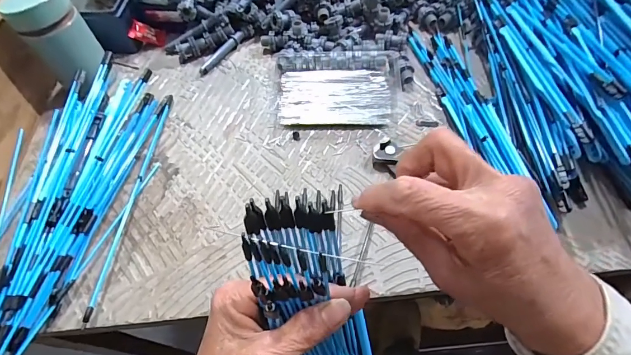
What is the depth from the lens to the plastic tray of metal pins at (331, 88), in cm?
42.4
